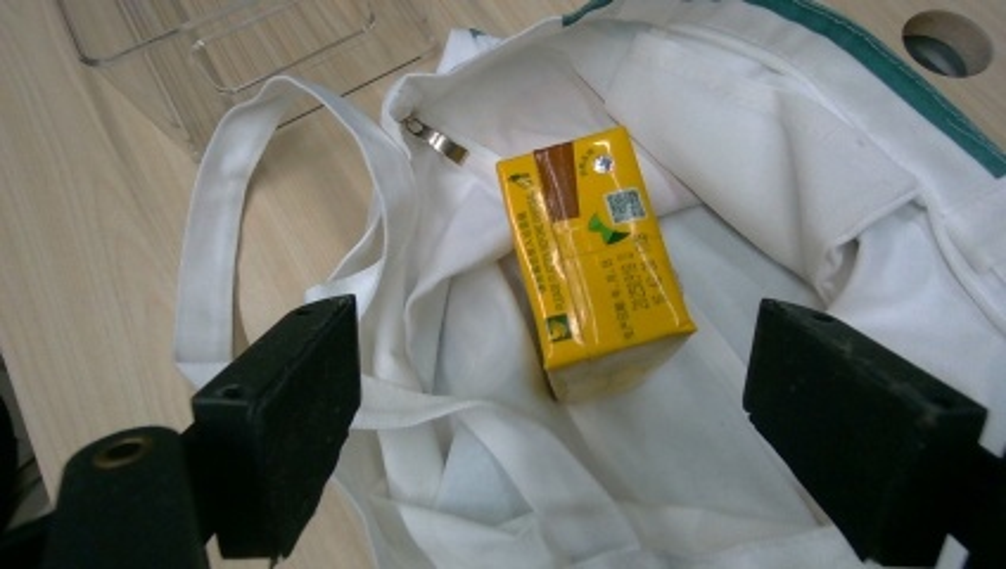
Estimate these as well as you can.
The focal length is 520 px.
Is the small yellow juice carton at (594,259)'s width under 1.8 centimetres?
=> No
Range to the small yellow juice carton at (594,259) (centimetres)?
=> About 13.9 centimetres.
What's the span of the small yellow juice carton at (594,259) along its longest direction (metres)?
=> About 0.061 metres, I think.
